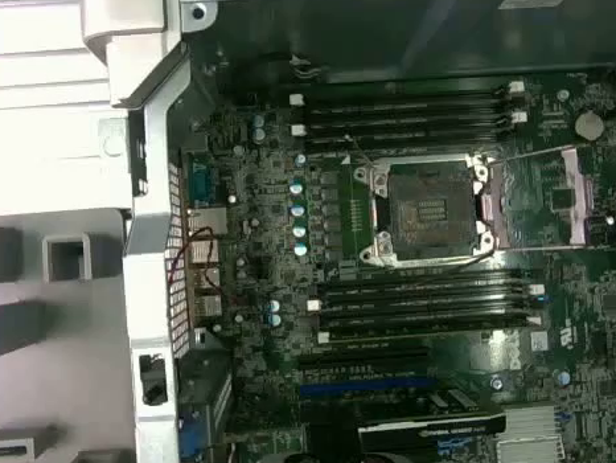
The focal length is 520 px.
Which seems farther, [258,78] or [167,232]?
[258,78]

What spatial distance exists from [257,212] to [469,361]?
0.584 feet

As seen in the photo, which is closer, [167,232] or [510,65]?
[167,232]

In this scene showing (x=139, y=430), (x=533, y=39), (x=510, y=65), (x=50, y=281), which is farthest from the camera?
(x=510, y=65)

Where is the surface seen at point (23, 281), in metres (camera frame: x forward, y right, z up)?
(0.362, -0.200, -0.035)

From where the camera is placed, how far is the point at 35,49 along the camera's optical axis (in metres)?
0.374

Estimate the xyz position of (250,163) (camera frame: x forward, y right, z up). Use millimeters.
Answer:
(359, -40, 47)

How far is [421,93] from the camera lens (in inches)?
14.28

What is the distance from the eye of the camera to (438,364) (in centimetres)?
35.9

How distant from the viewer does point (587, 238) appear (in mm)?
355

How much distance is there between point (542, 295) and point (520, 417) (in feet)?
0.272

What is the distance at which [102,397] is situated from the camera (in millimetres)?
362

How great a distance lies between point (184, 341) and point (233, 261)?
70 mm

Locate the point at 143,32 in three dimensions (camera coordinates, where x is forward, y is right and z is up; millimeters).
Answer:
(209, -67, 80)

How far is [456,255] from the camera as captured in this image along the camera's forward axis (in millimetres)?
360

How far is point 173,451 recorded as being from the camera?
7.95 inches

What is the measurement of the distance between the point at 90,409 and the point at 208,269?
134 mm

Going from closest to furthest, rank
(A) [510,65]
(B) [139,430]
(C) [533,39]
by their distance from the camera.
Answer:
(B) [139,430]
(C) [533,39]
(A) [510,65]

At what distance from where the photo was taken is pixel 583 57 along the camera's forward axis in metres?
0.344

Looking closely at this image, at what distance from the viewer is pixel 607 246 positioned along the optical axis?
36.4 centimetres

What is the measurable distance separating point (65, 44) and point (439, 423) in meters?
0.358

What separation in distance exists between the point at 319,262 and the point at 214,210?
0.264ft

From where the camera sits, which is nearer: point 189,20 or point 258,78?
point 189,20
